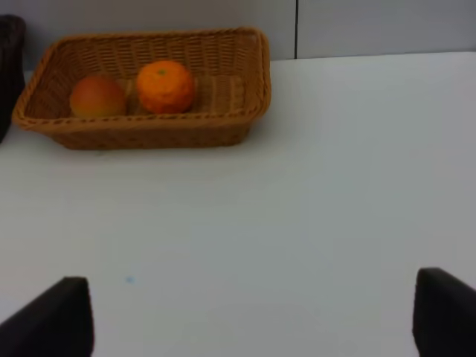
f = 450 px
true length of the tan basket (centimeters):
30
